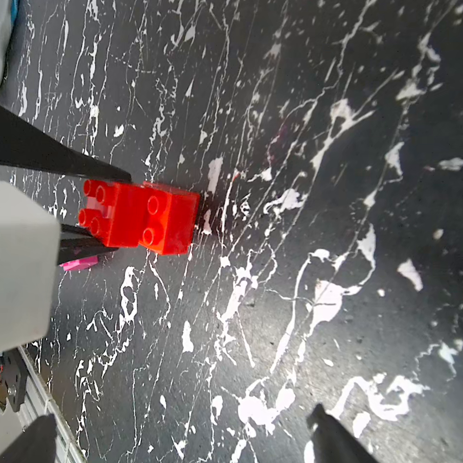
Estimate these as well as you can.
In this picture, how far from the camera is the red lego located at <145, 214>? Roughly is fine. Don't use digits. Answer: seventeen centimetres
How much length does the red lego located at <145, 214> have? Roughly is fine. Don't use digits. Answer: six centimetres
